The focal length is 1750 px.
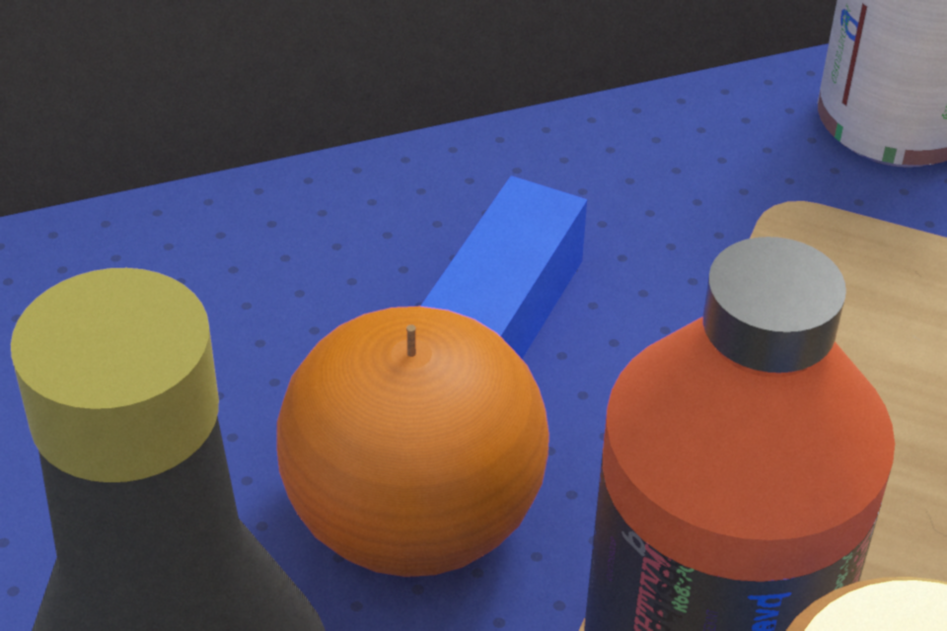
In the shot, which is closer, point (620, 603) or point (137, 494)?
point (137, 494)

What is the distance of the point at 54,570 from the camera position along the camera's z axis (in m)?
0.307

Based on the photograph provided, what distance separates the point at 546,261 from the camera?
1.887 ft

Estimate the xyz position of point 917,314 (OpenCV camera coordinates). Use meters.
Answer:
(0.152, -0.001, 0.601)

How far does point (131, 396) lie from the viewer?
0.852 feet

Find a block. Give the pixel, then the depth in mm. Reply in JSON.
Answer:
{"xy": [516, 262], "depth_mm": 575}

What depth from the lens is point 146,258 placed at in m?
0.616

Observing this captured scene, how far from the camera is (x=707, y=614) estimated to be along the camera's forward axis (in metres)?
0.419

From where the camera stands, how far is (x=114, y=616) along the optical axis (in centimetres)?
29.4

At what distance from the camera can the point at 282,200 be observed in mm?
638

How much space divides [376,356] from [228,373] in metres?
0.107

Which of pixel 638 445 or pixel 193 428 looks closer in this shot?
pixel 193 428

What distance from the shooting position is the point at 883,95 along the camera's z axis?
63.0 cm

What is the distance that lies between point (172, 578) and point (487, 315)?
0.277 meters

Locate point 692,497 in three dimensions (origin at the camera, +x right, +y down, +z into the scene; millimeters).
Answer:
(50, 41, 398)

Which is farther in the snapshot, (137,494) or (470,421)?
(470,421)

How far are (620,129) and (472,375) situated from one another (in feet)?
0.701

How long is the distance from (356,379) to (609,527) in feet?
0.294
